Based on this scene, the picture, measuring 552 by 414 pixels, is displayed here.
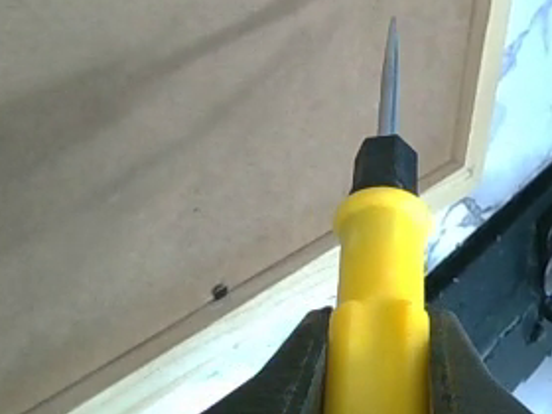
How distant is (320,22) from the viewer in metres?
0.212

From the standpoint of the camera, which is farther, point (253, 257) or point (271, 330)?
point (271, 330)

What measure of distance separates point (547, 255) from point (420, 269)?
0.289m

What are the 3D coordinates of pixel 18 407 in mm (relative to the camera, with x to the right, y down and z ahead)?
(-58, 46, 187)

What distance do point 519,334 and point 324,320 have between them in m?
0.308

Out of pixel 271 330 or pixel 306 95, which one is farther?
pixel 271 330

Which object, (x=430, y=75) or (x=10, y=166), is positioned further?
(x=430, y=75)

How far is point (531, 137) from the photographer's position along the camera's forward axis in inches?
14.12

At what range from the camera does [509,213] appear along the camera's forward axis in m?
0.369

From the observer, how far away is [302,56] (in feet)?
0.695

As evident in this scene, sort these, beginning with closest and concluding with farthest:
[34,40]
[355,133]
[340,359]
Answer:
[340,359] < [34,40] < [355,133]

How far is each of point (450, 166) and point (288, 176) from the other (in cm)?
8.9

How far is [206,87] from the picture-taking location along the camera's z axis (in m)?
0.192

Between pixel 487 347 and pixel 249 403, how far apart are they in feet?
1.034

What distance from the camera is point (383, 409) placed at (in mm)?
107

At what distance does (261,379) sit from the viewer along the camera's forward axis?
107 millimetres

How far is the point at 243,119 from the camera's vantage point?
205mm

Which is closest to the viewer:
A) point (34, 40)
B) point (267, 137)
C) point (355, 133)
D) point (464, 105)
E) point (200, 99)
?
point (34, 40)

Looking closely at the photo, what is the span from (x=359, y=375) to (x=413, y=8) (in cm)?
15.6

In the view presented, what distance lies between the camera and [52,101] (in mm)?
164

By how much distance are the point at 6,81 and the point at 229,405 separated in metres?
0.086

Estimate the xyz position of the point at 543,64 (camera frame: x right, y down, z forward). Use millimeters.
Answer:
(123, -67, 345)

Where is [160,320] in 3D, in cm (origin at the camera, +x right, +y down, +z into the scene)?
(-3.0, 3.0, 21.2)
